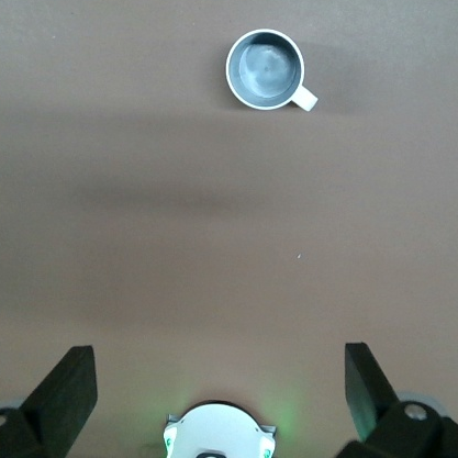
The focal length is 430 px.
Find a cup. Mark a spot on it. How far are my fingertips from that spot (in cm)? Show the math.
Where the fingertips would meet: at (221, 350), depth ≈ 16.4 cm
Cup: at (265, 62), depth ≈ 52.6 cm
Ahead = object depth - fingertip depth = 52.6 - 16.4 = 36.2 cm
Right of the fingertips ≈ 3.0 cm
Down from the fingertips ≈ -22.6 cm
Straight-line distance = sqrt(ahead^2 + right^2 + down^2) = sqrt(36.2^2 + 3.0^2 + (-22.6)^2) = 42.8 cm
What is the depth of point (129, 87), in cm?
55.2
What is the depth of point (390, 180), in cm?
56.3
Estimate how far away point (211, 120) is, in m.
0.558
